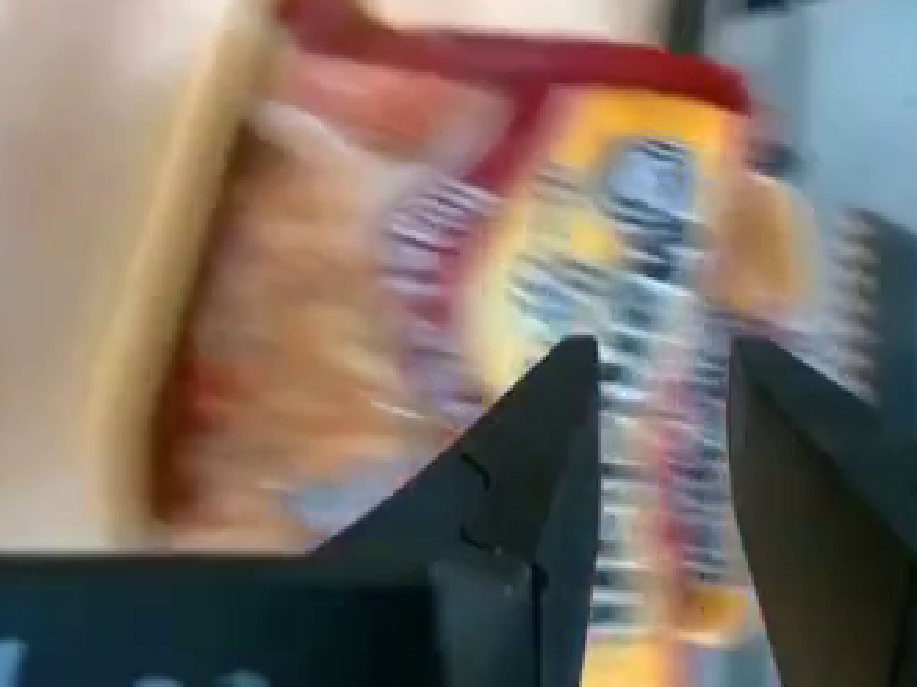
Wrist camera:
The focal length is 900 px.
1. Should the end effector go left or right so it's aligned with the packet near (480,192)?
Should be left.
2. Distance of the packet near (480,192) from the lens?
It's roughly 17.9 cm from the lens.
